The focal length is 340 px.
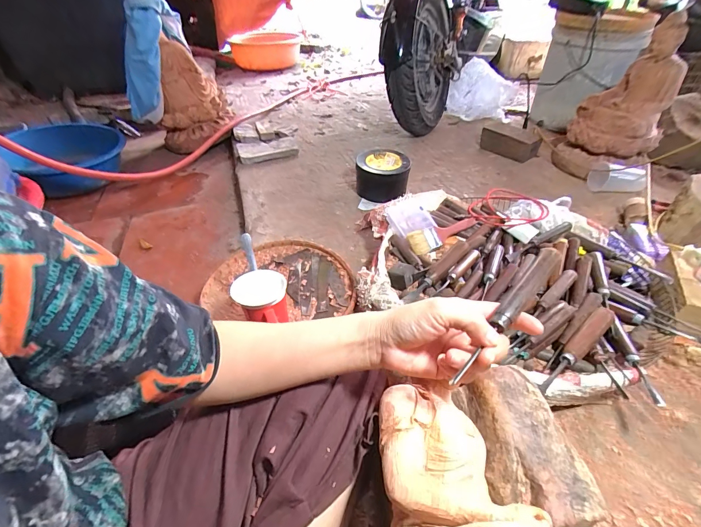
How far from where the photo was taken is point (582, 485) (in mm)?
341

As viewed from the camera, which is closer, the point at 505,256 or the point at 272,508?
the point at 272,508

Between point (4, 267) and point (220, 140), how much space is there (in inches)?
54.83

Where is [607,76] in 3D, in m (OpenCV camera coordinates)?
(0.986, -0.719, 1.321)

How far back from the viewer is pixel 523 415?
391 millimetres

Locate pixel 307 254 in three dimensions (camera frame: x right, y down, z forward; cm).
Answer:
(-9.9, -2.0, 78.2)

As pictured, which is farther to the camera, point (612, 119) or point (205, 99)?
point (205, 99)

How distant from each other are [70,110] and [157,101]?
0.651m

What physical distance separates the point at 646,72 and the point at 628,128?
18.7 cm

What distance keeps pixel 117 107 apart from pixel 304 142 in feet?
3.215

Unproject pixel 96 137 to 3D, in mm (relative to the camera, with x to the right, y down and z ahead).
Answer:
(-1076, -533, 1458)

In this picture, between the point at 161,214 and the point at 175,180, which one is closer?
the point at 161,214

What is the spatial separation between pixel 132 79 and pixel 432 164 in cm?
111.6

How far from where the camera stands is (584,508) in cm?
32.9

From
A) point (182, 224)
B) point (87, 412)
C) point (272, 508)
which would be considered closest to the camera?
point (87, 412)

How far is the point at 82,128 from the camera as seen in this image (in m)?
1.461

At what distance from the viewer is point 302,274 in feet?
2.394

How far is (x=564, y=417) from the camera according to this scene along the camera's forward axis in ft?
1.599

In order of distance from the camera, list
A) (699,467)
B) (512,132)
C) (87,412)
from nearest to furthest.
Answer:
1. (87,412)
2. (699,467)
3. (512,132)

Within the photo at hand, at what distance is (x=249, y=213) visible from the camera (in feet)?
3.088

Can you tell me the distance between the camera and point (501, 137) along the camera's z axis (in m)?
1.232

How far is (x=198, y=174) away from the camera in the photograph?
1.283 meters

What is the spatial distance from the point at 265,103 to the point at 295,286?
1508 mm
